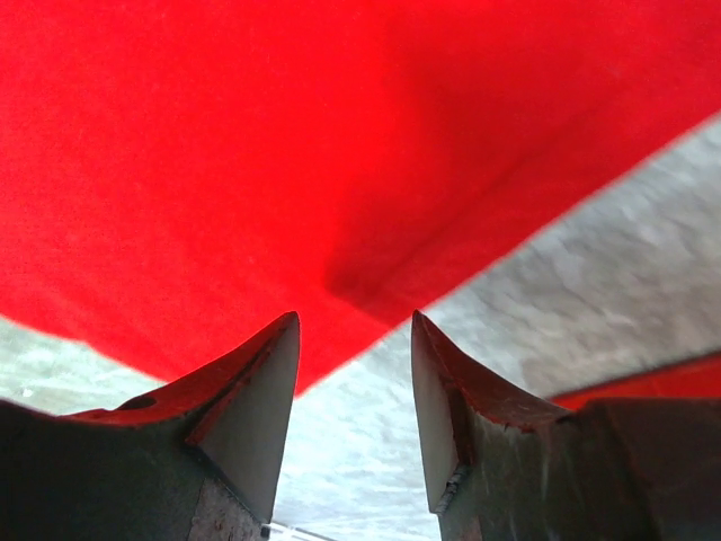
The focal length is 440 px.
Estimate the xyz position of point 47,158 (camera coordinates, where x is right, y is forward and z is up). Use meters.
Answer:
(-0.099, 0.134, 0.034)

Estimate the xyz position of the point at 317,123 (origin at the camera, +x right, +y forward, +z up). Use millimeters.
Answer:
(-15, 123, 40)

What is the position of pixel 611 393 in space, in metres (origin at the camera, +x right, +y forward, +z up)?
(0.114, 0.208, -0.059)

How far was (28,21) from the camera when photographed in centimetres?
10.6

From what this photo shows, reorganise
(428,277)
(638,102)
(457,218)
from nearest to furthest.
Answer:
(638,102) < (457,218) < (428,277)

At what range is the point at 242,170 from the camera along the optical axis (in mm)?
135

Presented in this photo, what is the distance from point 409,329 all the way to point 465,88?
4.16 inches

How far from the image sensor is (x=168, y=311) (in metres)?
0.188

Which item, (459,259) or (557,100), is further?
(459,259)

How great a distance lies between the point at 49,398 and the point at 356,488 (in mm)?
219

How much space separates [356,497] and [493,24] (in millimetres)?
354

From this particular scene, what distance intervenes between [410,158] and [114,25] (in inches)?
3.23

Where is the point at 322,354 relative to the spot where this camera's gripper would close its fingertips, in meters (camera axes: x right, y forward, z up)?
(-0.016, 0.056, -0.021)

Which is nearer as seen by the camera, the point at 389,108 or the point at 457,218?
the point at 389,108

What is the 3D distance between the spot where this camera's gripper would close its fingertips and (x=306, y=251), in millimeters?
32

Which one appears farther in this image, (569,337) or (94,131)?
(569,337)

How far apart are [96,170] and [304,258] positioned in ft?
0.236

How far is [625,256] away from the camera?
15.5 cm

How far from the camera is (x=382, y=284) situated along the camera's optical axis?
0.170 metres

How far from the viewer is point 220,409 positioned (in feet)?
0.243

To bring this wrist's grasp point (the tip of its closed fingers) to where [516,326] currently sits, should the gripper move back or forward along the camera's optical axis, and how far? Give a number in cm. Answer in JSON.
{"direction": "forward", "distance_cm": 3.7}

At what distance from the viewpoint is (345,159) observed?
0.429ft

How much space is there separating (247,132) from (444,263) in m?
0.080

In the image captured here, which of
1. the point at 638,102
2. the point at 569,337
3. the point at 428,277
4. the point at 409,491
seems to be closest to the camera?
the point at 638,102

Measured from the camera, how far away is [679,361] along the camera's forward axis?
200mm

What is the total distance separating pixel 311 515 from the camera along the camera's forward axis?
40.0 cm

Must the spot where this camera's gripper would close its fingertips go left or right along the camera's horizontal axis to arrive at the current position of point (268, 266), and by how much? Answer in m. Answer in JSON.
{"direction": "left", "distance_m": 0.032}
